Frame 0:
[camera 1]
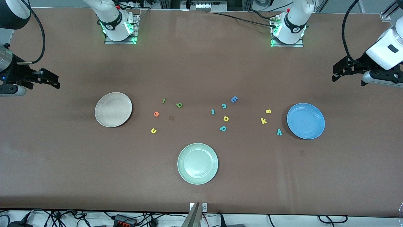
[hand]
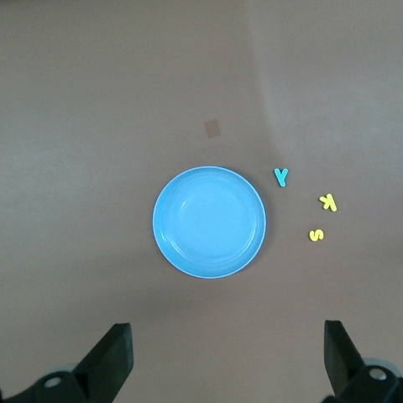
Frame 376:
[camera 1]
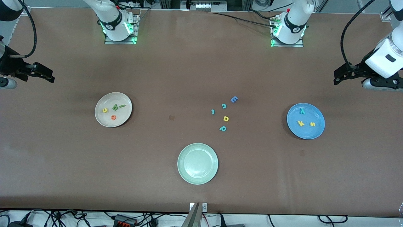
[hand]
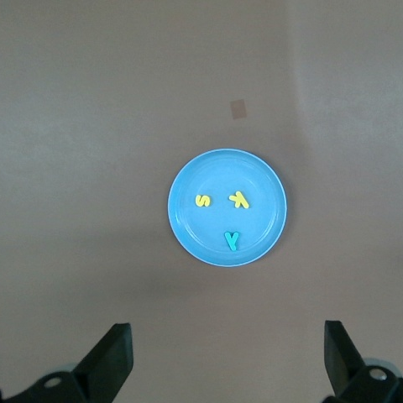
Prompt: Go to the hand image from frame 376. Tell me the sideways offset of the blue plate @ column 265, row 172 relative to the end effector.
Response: Right: 1.3 in

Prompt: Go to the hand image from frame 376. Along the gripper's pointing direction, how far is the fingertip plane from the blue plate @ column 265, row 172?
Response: Around 15.3 in

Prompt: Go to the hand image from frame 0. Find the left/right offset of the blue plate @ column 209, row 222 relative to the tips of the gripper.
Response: Left: 2.5 in

